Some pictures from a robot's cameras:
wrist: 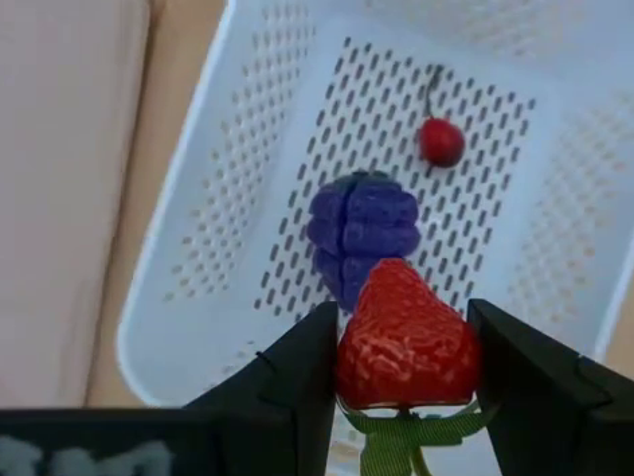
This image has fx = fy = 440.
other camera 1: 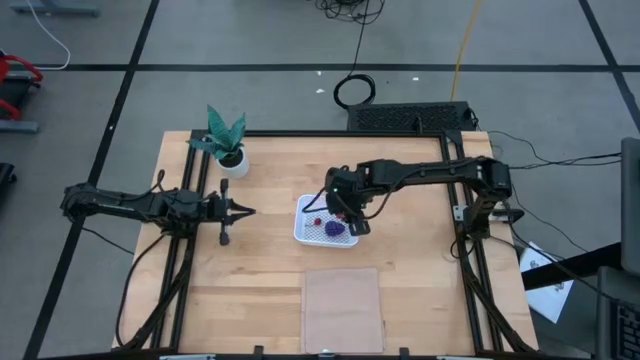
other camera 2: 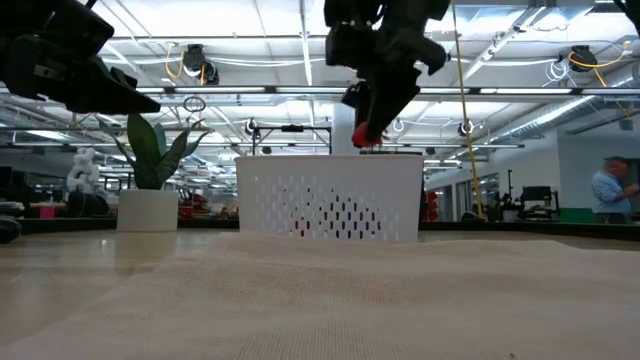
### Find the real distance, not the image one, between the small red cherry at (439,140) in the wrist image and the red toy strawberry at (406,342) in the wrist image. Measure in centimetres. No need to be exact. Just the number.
14

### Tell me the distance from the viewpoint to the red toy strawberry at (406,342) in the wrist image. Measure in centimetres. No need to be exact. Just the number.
9

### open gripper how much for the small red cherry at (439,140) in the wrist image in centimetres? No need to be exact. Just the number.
2

